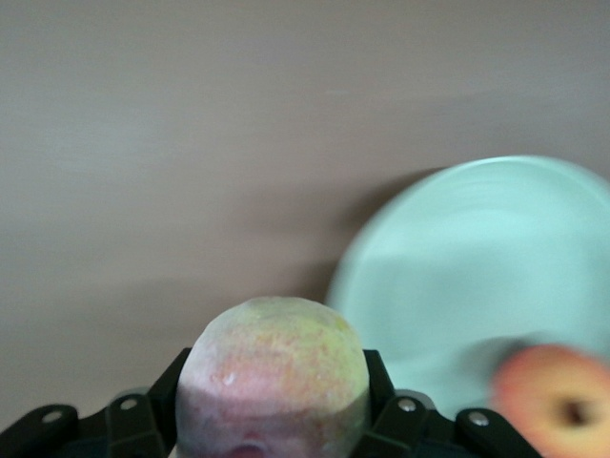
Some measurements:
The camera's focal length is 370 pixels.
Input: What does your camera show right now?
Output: Your black gripper is holding a round pinkish-yellow fruit, with a red-and-yellow fruit on a pale mint green plate to the right, on a plain grayish-brown surface.
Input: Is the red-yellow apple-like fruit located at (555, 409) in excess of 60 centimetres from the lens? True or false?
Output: False
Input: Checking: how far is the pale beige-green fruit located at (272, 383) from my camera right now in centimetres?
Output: 10.1
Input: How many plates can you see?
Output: You can see one plate.
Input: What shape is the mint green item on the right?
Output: Round, like a disc
